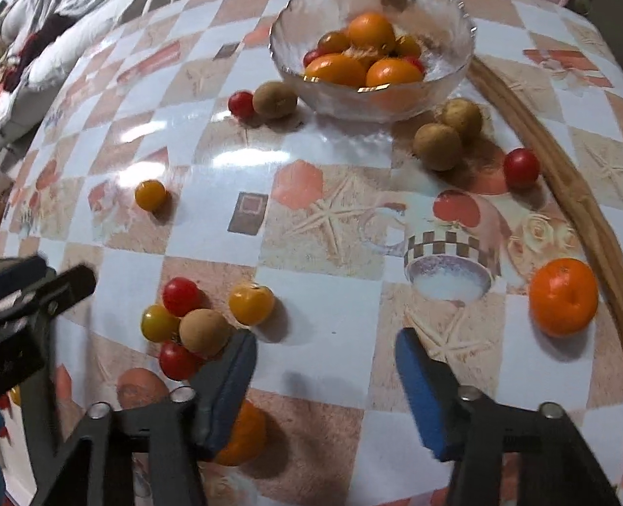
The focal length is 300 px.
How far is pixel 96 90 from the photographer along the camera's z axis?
27.7 centimetres

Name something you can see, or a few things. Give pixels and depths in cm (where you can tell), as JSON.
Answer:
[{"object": "orange", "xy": [246, 435], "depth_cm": 11.4}, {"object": "long wooden stick", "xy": [593, 238]}, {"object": "glass bowl", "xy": [455, 67]}]

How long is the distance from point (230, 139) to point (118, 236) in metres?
0.109

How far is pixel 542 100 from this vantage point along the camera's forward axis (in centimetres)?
15.4

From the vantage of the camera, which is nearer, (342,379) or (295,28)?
(342,379)

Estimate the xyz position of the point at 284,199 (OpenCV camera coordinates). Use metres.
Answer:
(-0.015, -0.030, 0.170)

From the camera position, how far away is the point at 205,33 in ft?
0.822

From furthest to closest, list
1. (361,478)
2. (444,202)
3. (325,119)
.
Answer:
1. (325,119)
2. (444,202)
3. (361,478)

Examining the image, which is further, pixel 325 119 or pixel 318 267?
pixel 325 119

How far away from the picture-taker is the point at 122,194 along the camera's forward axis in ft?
0.664

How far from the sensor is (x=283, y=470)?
12.8 centimetres

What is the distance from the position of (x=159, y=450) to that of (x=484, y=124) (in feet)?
0.726

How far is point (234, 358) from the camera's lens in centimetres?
9.3

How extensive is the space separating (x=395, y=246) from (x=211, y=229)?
106mm

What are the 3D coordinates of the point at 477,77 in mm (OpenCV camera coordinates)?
(113, -122, 160)

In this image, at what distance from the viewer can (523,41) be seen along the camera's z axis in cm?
17.0

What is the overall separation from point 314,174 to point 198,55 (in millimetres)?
199

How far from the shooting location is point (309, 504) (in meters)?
0.120
